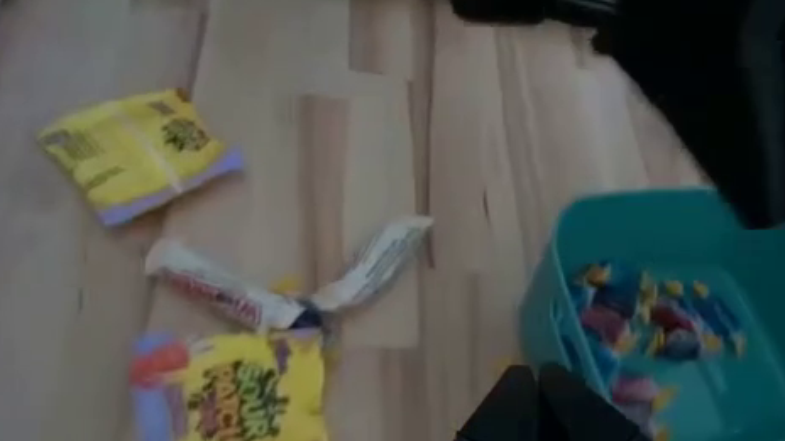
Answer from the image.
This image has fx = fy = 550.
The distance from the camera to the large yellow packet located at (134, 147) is 29.2cm.
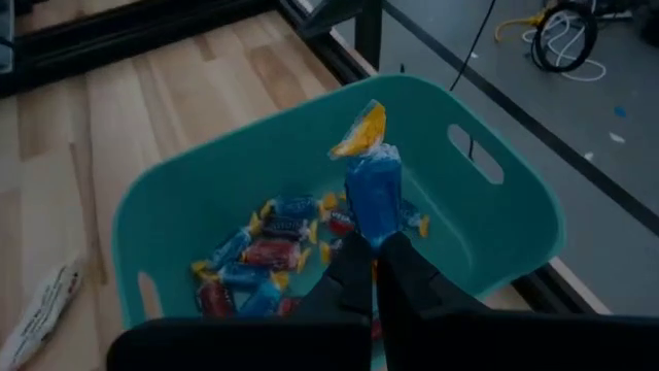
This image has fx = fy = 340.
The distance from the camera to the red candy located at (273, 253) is 22.5cm.
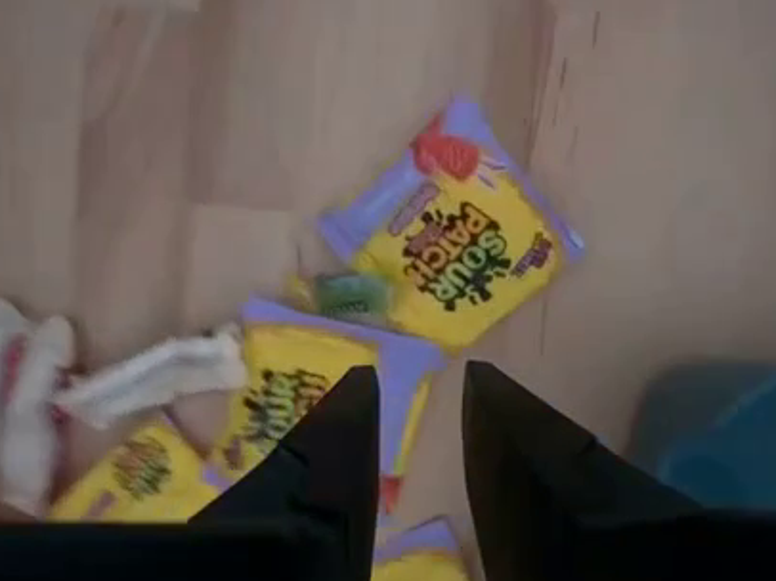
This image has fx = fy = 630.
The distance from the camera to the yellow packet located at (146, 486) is 24.4cm.
